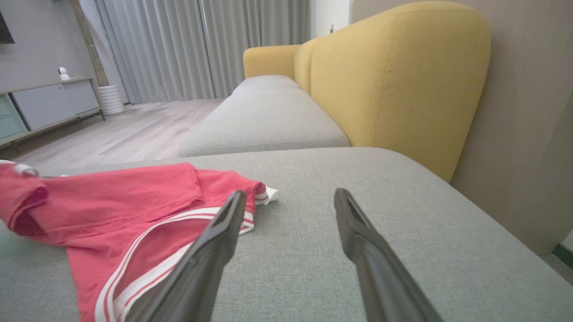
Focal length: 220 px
### In the actual world, the point at 407,244 is how far from the point at 263,19? Roughly is fine.
About 3.7 meters.

### the point at 93,102 further than 2 meters from cam
(yes/no)
Yes.

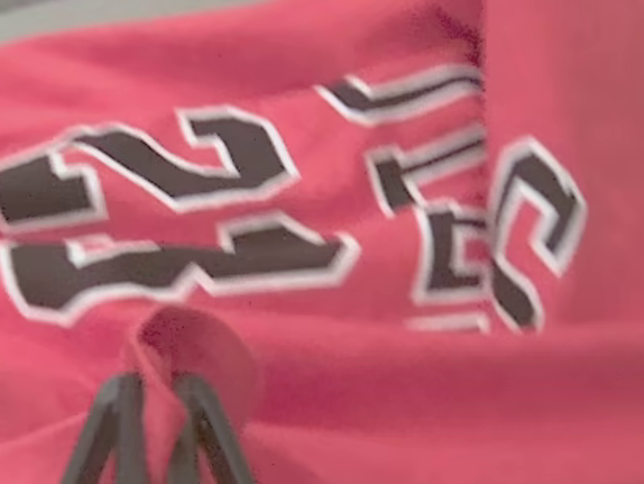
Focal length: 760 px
### In the actual world, the point at 343,60 is how far from the point at 264,425? Roughly is fine.
About 0.1 meters.

### the point at 343,60 further than 0.5 meters from cam
(yes/no)
No.

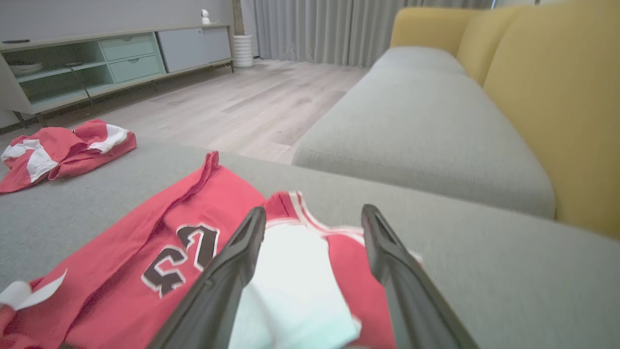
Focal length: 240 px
### In the actual world, the point at 402,36 is how far from the point at 364,26? Roughly is fine.
About 1.0 meters.

### the point at 345,301 further than 0.24 meters from cam
(yes/no)
No.

